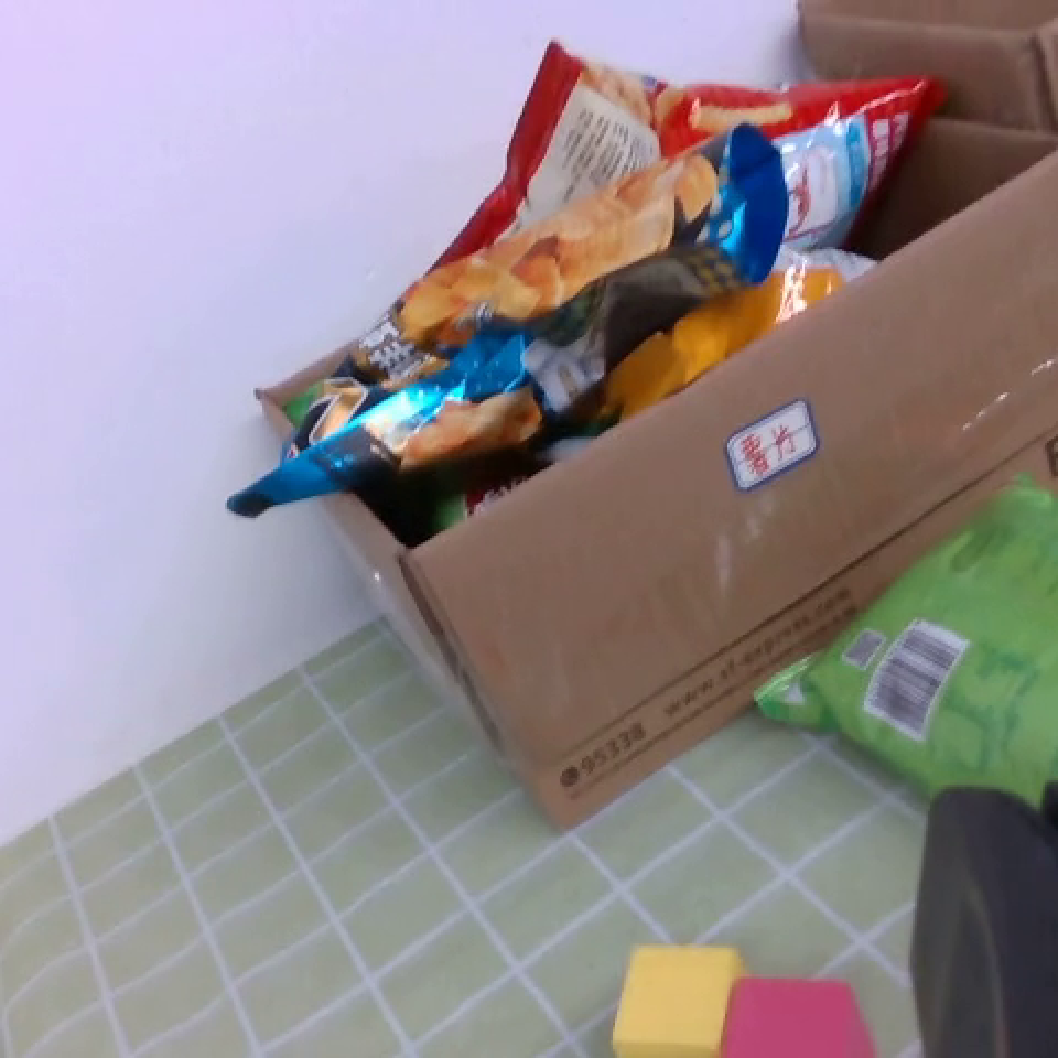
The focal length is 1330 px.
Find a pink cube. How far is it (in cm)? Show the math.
Pixel: (799, 1019)
Edges: (728, 1017), (860, 1017)
Size in the image = 860 - 728 = 132 px
Real size ~ 3.9 cm
Depth = focal length * real size / size in the image = 1330 * 3.9 / 132 = 39.3 cm
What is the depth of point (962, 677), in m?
0.457
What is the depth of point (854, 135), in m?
0.570
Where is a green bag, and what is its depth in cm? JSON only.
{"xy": [1039, 651], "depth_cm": 44.0}
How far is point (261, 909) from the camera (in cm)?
59.5
